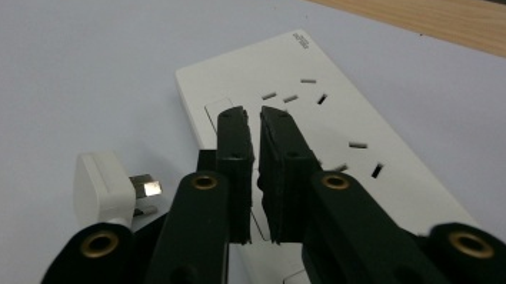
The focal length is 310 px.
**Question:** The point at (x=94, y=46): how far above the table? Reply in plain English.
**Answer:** Its height is 0 mm.

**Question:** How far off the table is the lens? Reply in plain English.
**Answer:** It's 151 mm up.

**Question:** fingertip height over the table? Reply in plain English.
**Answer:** I'd estimate 57 mm.

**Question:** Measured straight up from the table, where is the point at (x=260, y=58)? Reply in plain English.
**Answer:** Its height is 25 mm.

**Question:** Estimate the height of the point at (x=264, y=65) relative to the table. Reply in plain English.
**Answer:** It's 25 mm up.

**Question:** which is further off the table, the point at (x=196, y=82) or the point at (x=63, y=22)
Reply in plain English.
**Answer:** It's the point at (x=196, y=82).

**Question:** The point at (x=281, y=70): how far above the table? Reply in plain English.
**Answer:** Its height is 25 mm.

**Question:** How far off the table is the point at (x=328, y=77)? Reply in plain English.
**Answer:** It's 25 mm up.

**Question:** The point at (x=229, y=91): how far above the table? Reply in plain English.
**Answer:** Its height is 25 mm.

